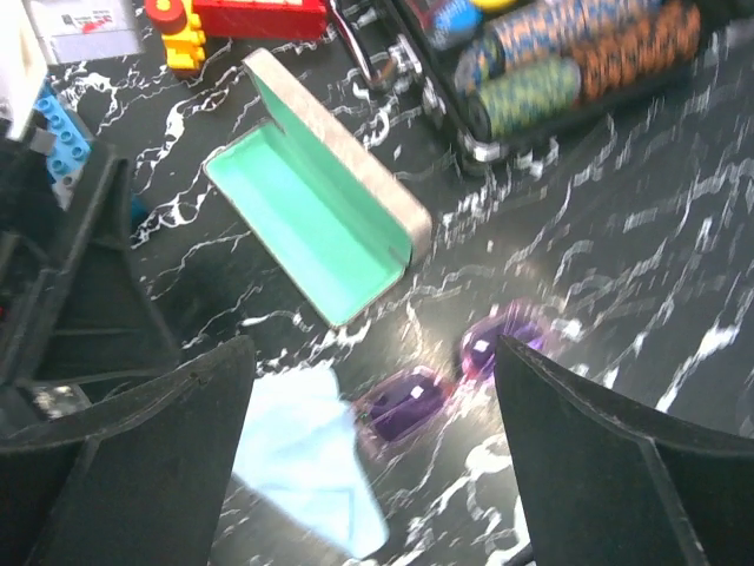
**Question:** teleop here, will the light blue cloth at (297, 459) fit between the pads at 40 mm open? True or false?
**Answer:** false

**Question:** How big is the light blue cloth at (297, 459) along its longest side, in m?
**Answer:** close to 0.110 m

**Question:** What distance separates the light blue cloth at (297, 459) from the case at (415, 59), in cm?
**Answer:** It comes to 29.4 cm.

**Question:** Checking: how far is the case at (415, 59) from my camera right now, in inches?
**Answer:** Depth: 13.3 in.

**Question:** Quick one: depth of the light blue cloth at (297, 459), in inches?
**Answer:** About 12.0 in from the camera.

